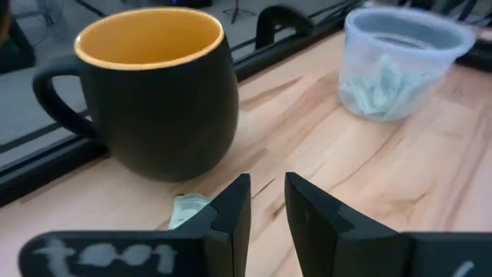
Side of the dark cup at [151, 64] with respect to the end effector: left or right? Left
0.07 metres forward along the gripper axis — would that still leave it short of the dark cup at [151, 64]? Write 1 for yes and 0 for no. 0
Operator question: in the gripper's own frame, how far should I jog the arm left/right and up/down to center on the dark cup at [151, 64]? Left by 0.059 metres, then up by 0.049 metres
